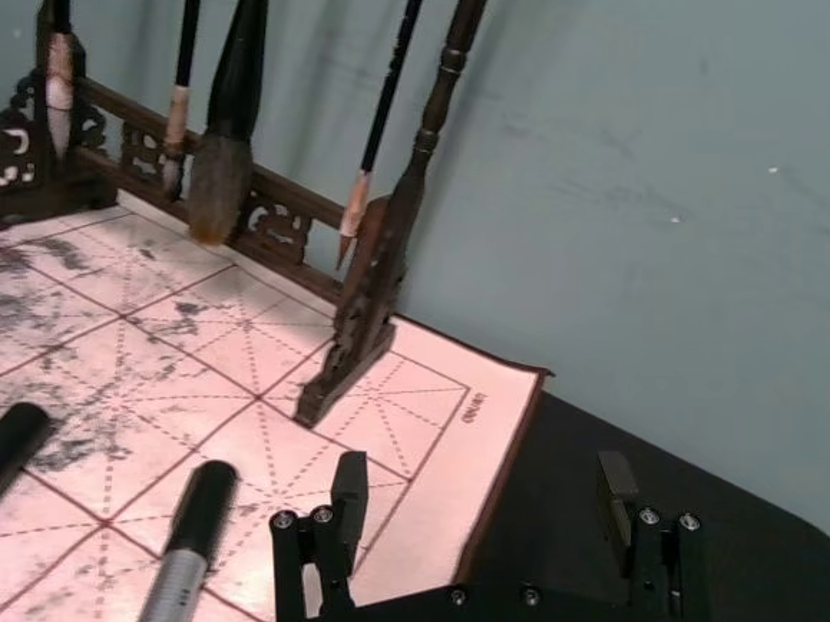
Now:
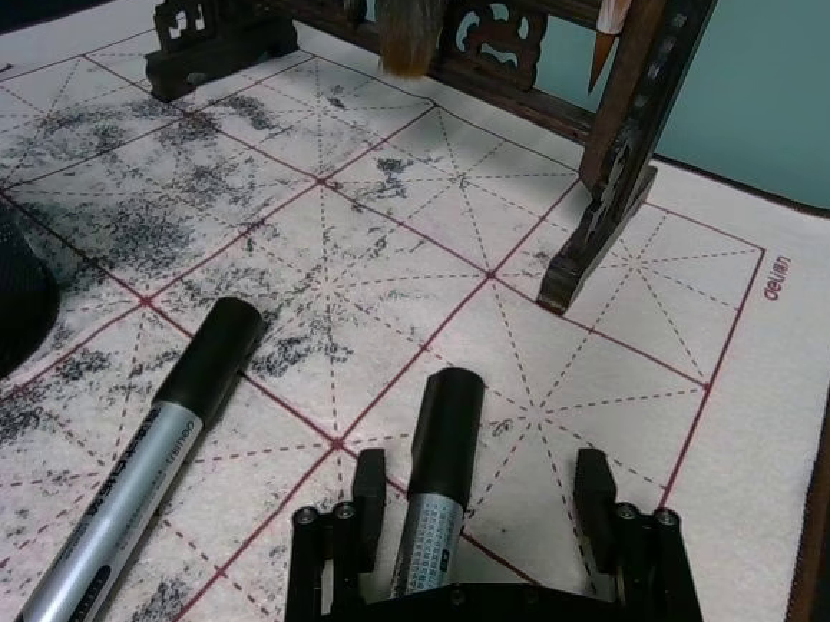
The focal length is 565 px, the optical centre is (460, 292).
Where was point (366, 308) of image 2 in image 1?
[148, 419]
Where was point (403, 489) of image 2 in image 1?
[158, 556]
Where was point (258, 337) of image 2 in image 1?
[43, 439]
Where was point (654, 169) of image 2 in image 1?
[394, 326]
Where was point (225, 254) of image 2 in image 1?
[21, 370]
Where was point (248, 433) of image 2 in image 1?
[22, 516]
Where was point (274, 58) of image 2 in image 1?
[93, 210]
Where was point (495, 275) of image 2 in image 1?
[262, 398]
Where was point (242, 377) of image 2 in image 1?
[23, 472]
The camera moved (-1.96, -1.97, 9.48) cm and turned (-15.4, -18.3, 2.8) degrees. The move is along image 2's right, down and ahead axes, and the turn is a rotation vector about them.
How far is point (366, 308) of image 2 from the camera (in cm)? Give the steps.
Match in image 1: (148, 419)
Lens distortion: small
Corrected for the turn = (148, 419) rotated by (15.4, 18.3, -2.8) degrees = (361, 268)
Disparity in y = 268 - 308 = -40 px
Pixels from centre = 268 - 292 = -24 px
Depth = (focal length * move down - pixels from centre * move ahead) / disparity = (565 * (-1.97) - (-24) * 9.48) / (-40) = (-1113.05 - (-227.52)) / (-40) = -885.53 / (-40) = 22.1 cm
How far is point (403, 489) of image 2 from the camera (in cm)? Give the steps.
Match in image 1: (158, 556)
Lens distortion: small
Corrected for the turn = (158, 556) rotated by (15.4, 18.3, -2.8) degrees = (384, 379)
Disparity in y = 379 - 489 = -110 px
Pixels from centre = 379 - 292 = 87 px
Depth = (focal length * move down - pixels from centre * move ahead) / disparity = (565 * (-1.97) - 87 * 9.48) / (-110) = (-1113.05 - 824.76) / (-110) = -1937.81 / (-110) = 17.6 cm
